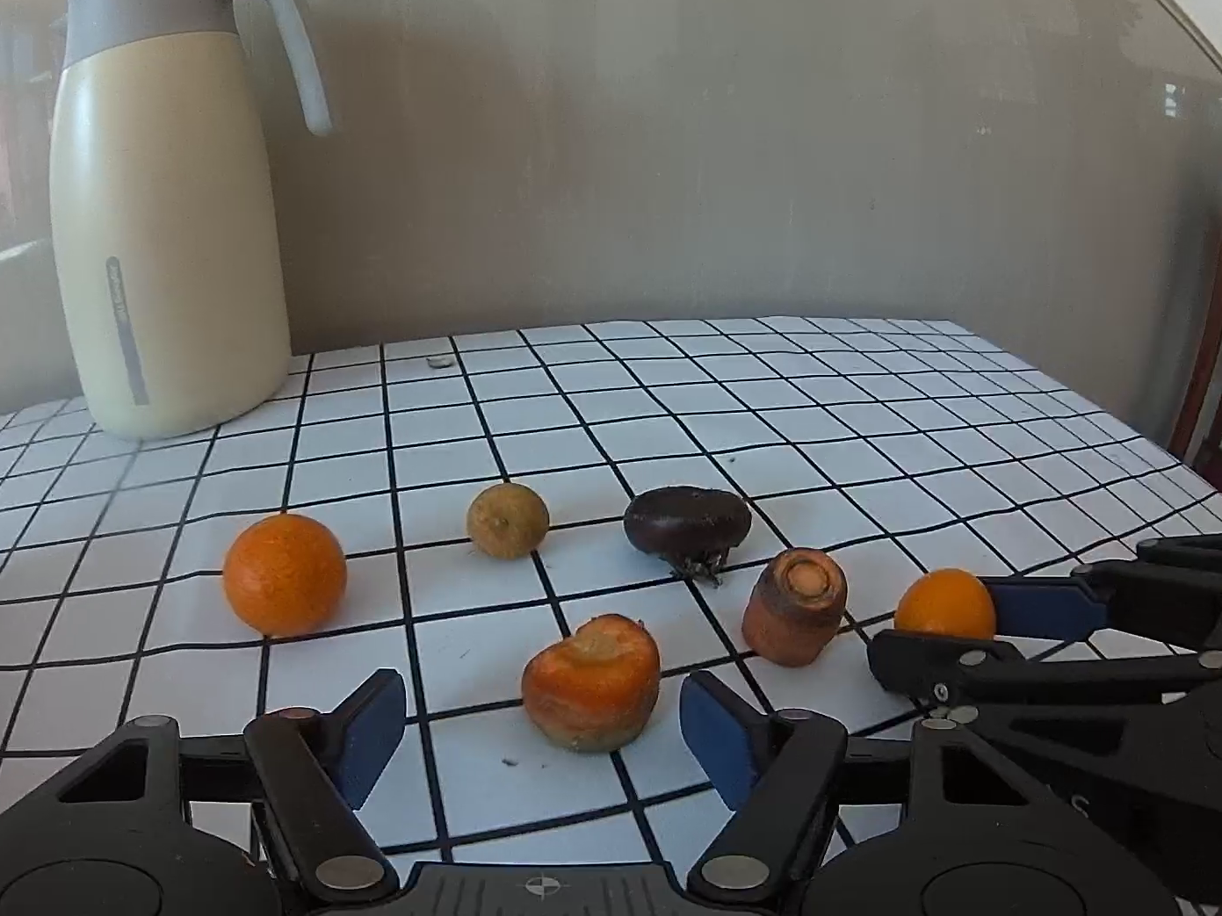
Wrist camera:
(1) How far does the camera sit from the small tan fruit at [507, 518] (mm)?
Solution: 223 mm
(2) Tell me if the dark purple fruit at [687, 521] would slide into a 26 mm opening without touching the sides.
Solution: no
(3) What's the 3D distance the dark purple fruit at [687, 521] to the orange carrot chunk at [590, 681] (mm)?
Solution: 78 mm
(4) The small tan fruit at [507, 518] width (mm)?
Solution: 28 mm
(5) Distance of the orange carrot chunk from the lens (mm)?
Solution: 160 mm
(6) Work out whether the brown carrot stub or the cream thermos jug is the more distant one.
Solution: the cream thermos jug
